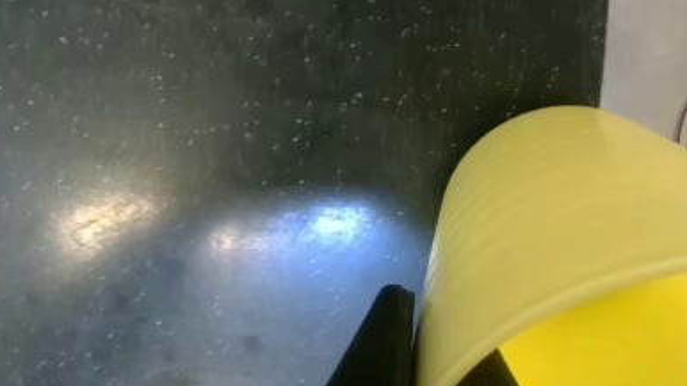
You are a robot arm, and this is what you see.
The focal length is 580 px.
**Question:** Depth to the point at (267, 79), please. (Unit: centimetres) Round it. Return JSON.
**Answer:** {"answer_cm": 13}

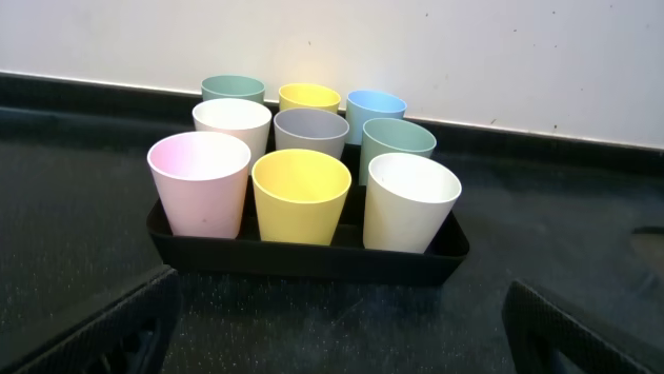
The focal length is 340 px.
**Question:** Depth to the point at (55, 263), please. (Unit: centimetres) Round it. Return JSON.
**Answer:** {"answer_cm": 27}

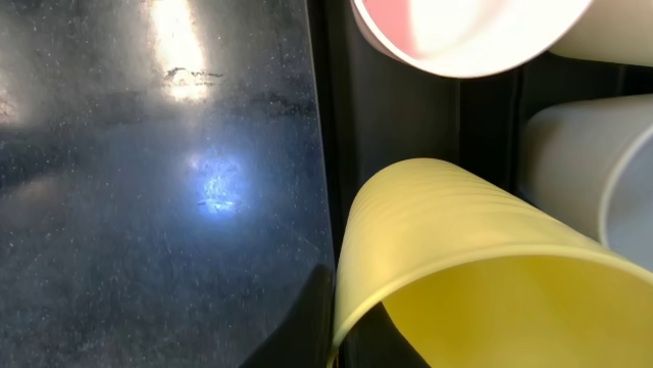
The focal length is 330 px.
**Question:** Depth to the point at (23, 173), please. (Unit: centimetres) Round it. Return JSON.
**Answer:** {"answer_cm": 19}

